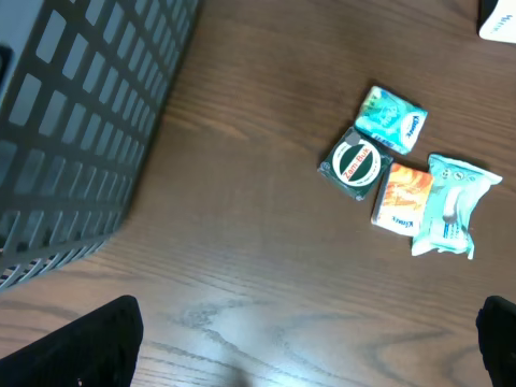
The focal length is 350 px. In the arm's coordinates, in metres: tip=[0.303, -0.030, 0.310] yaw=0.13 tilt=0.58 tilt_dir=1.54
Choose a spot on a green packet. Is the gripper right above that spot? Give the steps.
Green packet: at (355, 165)
Spot straight below the gripper: (277, 252)
Error right in the image ≈ 0.086 m
Error up in the image ≈ 0.102 m
Image right, in the arm's axes = (cos(yaw), sin(yaw)) = (cos(0.13), sin(0.13)) = (0.992, 0.130)
Image up, in the arm's axes = (-sin(yaw), cos(yaw)) = (-0.130, 0.992)
Move = error right × image right + error up × image up = 0.086 × (0.992, 0.130) + 0.102 × (-0.130, 0.992) = (0.072, 0.112) m
Target = tip + move = (0.303, -0.030) + (0.072, 0.112) = (0.375, 0.082) m
Distance to move = √(0.072² + 0.112²) = 0.133 m
Lined up (within 0.02 m)? 0.133 ≥ 0.02, so no
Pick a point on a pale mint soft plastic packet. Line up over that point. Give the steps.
Pale mint soft plastic packet: at (462, 182)
Spot straight below the gripper: (277, 252)
Error right in the image ≈ 0.209 m
Error up in the image ≈ 0.083 m
Image right, in the arm's axes = (cos(yaw), sin(yaw)) = (cos(0.13), sin(0.13)) = (0.992, 0.130)
Image up, in the arm's axes = (-sin(yaw), cos(yaw)) = (-0.130, 0.992)
Move = error right × image right + error up × image up = 0.209 × (0.992, 0.130) + 0.083 × (-0.130, 0.992) = (0.197, 0.110) m
Target = tip + move = (0.303, -0.030) + (0.197, 0.110) = (0.500, 0.080) m
Distance to move = √(0.197² + 0.110²) = 0.226 m
Lined up before the move (within 0.02 m)? 0.226 ≥ 0.02, so no
